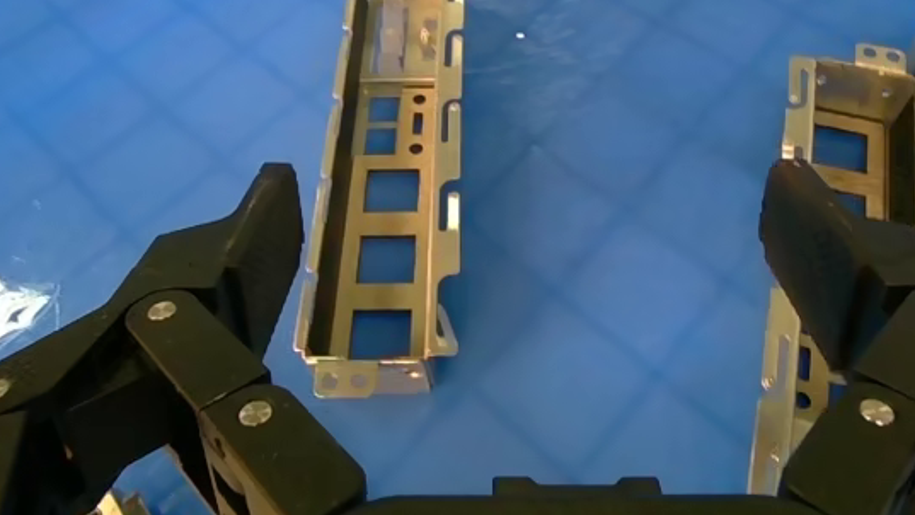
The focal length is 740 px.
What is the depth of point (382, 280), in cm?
19.1
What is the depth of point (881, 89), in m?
0.20
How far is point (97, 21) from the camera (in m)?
0.25
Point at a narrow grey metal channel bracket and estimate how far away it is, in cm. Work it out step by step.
Location: (372, 326)
Edges: (322, 165), (459, 171)
Size in pixels = √((459 - 322)² + (171 - 165)²) = 137 px
Physical size ≈ 3.6 cm
Distance from the camera = focal length · physical size / size in pixels = 740 · 3.6 / 137 = 19.4 cm
